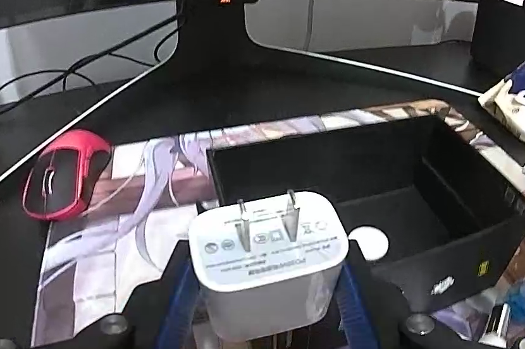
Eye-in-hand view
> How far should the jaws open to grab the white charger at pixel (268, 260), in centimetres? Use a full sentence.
The breadth of the white charger at pixel (268, 260) is about 4.1 centimetres.
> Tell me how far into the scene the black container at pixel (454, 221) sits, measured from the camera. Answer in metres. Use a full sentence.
Measured from the camera, the black container at pixel (454, 221) is 0.261 metres away.
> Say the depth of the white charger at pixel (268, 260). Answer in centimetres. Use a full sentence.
Along the camera's viewing axis, the white charger at pixel (268, 260) is 9.7 centimetres out.
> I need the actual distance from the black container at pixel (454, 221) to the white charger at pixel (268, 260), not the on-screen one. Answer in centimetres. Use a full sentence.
The actual distance between the black container at pixel (454, 221) and the white charger at pixel (268, 260) is close to 21.6 centimetres.
